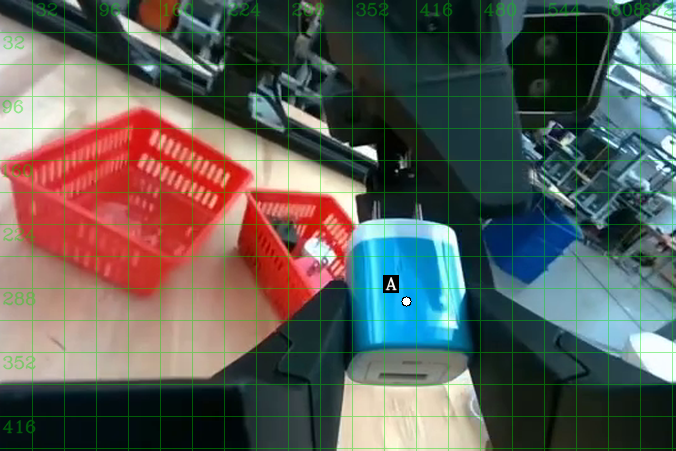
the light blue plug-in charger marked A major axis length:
42 millimeters
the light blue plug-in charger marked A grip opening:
27 millimeters
